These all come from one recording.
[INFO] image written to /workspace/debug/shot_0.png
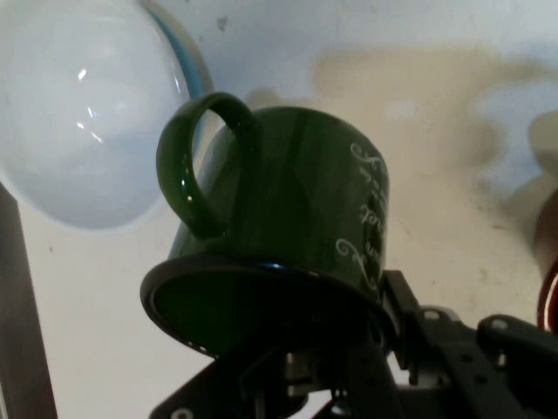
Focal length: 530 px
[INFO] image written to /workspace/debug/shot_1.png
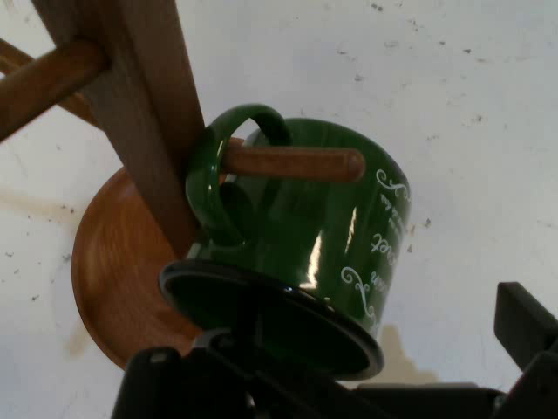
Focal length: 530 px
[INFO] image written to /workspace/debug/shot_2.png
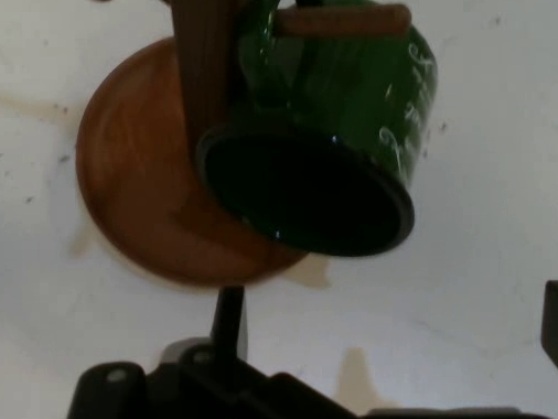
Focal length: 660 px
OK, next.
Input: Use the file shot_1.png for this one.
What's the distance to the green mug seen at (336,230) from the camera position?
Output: 18.0 cm
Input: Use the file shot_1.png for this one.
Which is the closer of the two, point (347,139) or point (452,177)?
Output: point (347,139)
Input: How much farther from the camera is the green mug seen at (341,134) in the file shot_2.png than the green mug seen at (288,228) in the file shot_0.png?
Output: 9.3 cm
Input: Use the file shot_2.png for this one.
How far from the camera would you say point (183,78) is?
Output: 27.0 cm
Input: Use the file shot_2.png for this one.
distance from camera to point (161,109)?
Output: 36.8 cm
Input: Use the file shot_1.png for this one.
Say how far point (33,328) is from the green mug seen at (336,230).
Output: 20.8 cm
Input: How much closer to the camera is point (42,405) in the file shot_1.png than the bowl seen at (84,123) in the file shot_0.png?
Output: 7.4 cm
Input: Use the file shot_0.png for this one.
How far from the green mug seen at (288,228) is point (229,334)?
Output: 7.3 cm
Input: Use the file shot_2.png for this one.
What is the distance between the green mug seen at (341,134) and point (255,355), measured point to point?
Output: 15.0 cm
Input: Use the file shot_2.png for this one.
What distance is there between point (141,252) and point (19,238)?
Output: 6.8 cm
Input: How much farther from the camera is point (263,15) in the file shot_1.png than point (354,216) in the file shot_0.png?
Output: 23.8 cm
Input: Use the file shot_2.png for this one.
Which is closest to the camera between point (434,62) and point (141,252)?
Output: point (434,62)
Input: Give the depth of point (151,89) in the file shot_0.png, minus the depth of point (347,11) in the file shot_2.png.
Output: 11.8 cm
